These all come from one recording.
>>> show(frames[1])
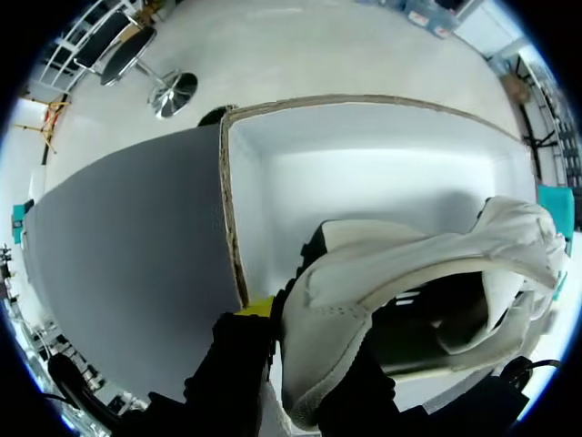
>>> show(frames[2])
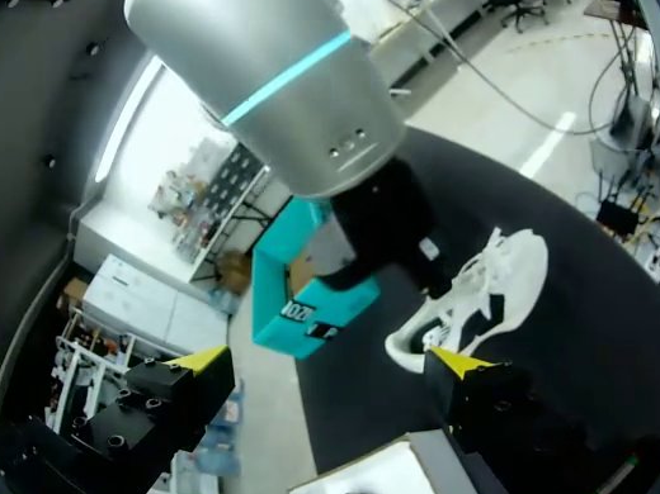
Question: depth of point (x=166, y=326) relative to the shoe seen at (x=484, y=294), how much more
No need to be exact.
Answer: It's 2.21 m farther away.

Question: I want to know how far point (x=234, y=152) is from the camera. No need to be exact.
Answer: The camera is 2.58 m from point (x=234, y=152).

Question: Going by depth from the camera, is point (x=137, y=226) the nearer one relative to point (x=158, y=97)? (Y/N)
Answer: N

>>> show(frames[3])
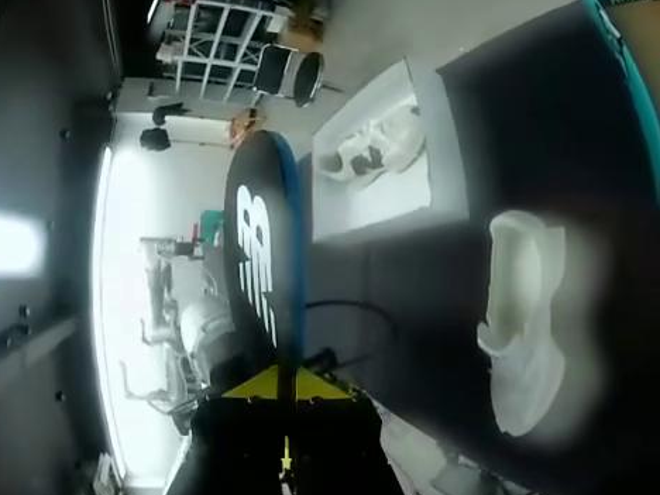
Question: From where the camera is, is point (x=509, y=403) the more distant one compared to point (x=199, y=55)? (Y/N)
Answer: N

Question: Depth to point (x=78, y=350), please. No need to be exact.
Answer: Around 3.31 m.

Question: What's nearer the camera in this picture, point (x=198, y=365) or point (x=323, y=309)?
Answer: The closer one is point (x=198, y=365).

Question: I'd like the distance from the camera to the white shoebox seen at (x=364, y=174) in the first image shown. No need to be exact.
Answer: Somewhere near 0.17 m.

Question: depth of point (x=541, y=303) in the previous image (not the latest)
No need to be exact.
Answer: It's 0.30 m away.

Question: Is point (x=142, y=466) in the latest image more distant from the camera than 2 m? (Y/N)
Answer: Y

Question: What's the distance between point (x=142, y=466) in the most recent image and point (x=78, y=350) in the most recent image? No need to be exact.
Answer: Roughly 2.36 m.

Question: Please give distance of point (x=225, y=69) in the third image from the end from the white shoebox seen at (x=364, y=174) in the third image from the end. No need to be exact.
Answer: Somewhere around 1.28 m.

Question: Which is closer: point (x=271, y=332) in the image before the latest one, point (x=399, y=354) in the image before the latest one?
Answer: Point (x=399, y=354) in the image before the latest one is closer.

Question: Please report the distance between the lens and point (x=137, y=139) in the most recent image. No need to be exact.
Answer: The camera is 3.83 m from point (x=137, y=139) in the most recent image.

